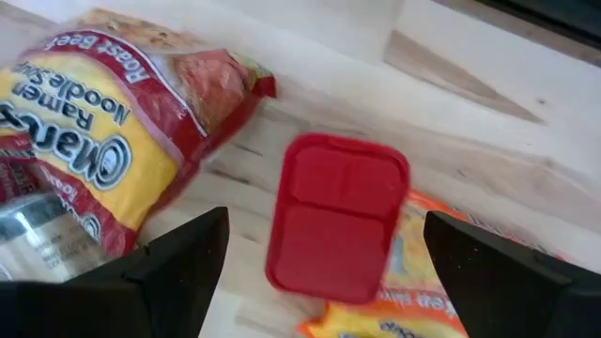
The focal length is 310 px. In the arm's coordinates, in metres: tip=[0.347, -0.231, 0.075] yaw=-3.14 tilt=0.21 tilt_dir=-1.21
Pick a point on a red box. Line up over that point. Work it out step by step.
Red box: at (335, 218)
Spot straight below the gripper: (329, 217)
Offset right in the image ≈ 0.002 m
Offset up in the image ≈ 0.000 m
Image right, in the arm's axes = (cos(yaw), sin(yaw)) = (cos(-3.14), sin(-3.14)) = (-1.000, -0.002)
Image up, in the arm's axes = (-sin(yaw), cos(yaw)) = (0.002, -1.000)
Move = offset right × image right + offset up × image up = 0.002 × (-1.000, -0.002) + 0.000 × (0.002, -1.000) = (-0.002, 0.000) m
Goal = tip + move = (0.347, -0.231) + (-0.002, 0.000) = (0.345, -0.231) m
Distance to move = √((-0.002)² + 0.000²) = 0.002 m
Lined up to begin with (within 0.02 m)? 0.002 < 0.02, so yes
